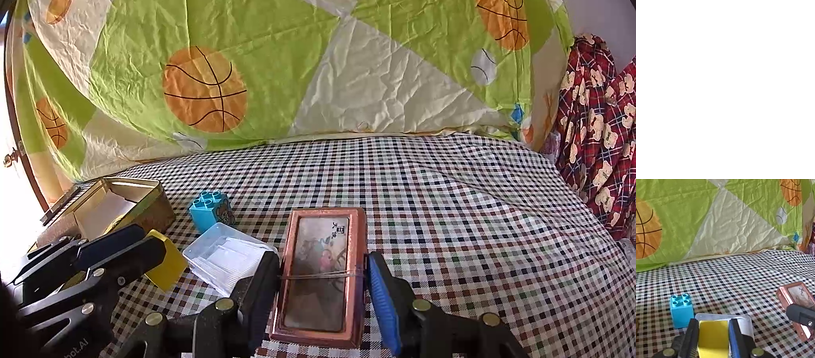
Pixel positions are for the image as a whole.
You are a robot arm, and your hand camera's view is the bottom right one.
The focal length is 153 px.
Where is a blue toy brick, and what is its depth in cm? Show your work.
Pixel: (681, 311)
Edge pixels: (670, 313), (693, 308)
Size in the image = sqrt((693 - 670)^2 + (313 - 308)^2) = 24 px
True size: about 3.2 cm
Depth = focal length * true size / size in the image = 153 * 3.2 / 24 = 20.4 cm
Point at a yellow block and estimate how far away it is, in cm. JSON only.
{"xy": [713, 342], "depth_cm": 11.9}
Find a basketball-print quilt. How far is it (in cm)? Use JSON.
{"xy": [667, 189], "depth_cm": 28.7}
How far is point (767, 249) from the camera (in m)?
0.50
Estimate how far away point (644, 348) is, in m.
0.18
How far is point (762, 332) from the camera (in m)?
0.21
